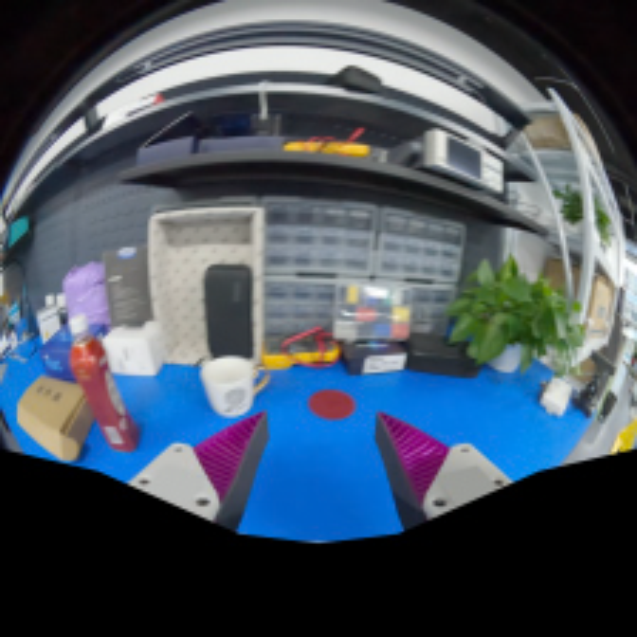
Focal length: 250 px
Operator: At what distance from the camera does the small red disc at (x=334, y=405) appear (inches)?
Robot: About 17.9 inches
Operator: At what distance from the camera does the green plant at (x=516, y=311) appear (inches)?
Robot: About 18.9 inches
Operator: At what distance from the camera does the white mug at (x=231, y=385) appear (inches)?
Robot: About 14.4 inches
